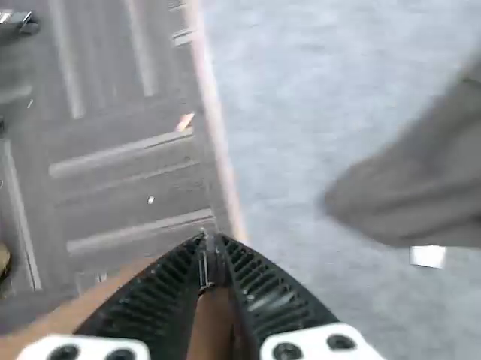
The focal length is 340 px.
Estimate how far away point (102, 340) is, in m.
0.07
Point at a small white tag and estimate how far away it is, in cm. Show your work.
Position in the image: (428, 257)
Opposite edges: (409, 254), (445, 257)
Span in the image = √((445 − 409)² + (257 − 254)²) = 36 px
Real span ≈ 2.1 cm
Distance from the camera = focal length × real span ÷ span in the image = 340 × 2.1 ÷ 36 = 19.8 cm
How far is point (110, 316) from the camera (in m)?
0.08
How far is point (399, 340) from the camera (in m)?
0.22
